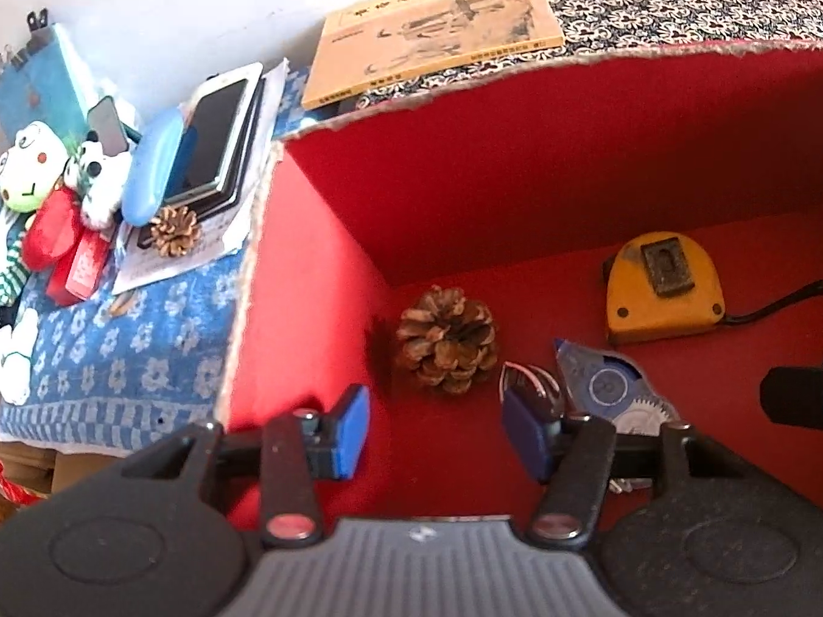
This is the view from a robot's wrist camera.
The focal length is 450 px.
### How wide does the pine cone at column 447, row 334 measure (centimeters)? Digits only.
4.7

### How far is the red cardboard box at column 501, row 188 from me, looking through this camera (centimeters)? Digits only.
19.8

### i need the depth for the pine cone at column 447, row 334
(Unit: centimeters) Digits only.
20.7

